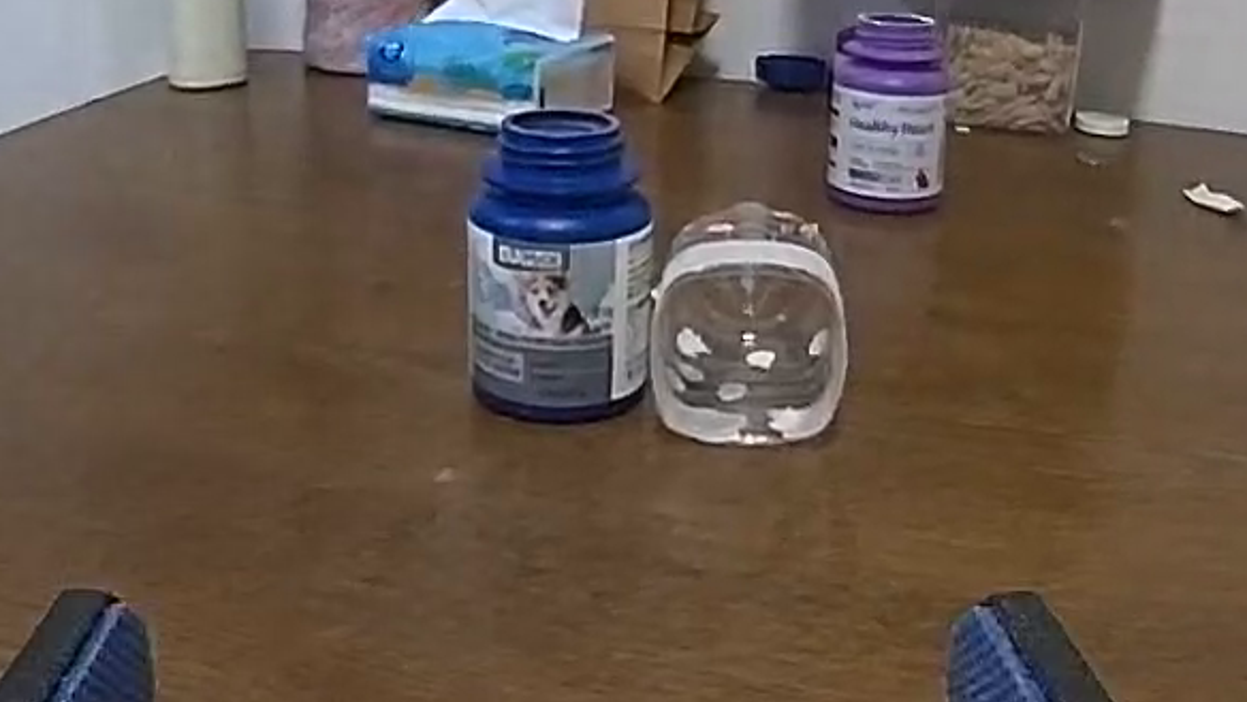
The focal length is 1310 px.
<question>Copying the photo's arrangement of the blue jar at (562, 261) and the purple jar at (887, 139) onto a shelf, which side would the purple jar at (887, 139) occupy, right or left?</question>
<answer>right</answer>
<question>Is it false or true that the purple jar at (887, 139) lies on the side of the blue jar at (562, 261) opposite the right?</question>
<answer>false</answer>
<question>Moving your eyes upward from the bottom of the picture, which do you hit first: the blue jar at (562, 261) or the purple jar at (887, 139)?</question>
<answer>the blue jar</answer>
